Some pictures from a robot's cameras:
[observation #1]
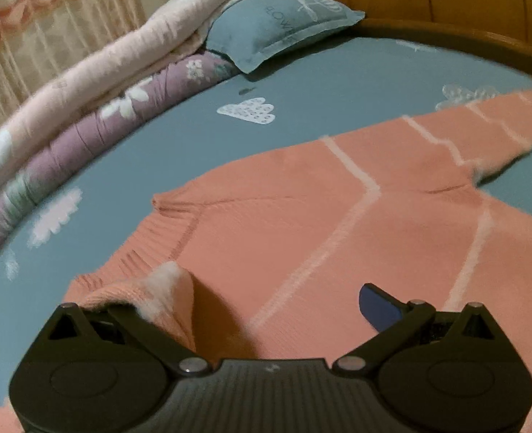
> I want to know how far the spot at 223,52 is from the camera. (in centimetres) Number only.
55.6
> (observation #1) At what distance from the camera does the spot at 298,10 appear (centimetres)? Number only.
50.8
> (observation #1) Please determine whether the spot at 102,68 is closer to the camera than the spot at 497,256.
nope
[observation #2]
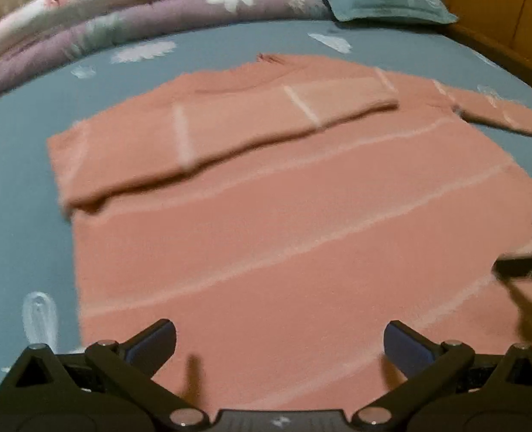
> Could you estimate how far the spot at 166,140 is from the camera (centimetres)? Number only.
30.5
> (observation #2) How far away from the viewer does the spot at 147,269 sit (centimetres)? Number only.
20.8
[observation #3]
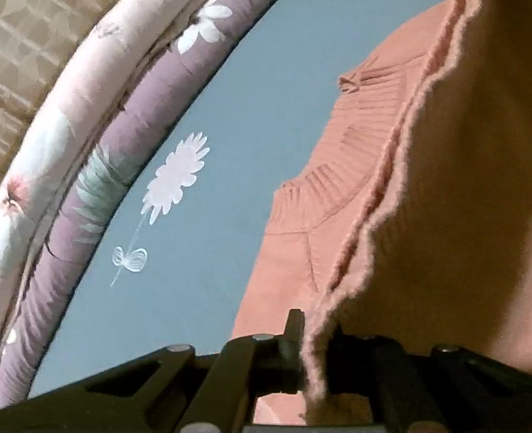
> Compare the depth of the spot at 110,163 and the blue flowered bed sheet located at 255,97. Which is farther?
spot at 110,163
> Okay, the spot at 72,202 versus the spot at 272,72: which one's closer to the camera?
spot at 272,72
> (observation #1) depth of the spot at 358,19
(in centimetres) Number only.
58.0
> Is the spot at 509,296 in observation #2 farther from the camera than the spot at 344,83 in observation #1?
nope
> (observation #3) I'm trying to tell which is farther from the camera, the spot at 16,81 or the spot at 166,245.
spot at 16,81
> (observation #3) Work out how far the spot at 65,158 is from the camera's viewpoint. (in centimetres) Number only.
58.8
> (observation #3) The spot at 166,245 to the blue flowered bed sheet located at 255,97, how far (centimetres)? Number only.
21.8
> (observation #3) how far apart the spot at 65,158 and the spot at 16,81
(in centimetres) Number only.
155.5
